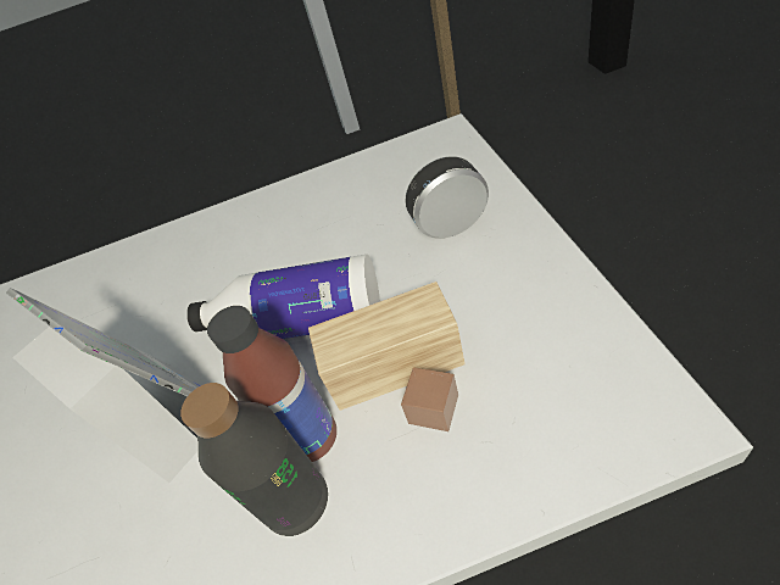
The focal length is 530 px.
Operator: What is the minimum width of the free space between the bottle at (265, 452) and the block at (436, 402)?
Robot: 3.2 inches
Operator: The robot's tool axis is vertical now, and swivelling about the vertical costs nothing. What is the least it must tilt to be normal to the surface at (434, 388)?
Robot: 0 deg
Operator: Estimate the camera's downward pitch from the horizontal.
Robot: 47 deg
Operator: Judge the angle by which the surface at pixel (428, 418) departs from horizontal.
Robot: 90 deg
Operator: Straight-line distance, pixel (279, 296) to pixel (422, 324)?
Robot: 5.6 inches
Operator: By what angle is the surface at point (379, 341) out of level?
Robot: 0 deg
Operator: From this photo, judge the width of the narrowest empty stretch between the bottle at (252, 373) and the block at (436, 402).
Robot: 2.5 inches
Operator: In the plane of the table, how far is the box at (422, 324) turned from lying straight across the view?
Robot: 16 deg
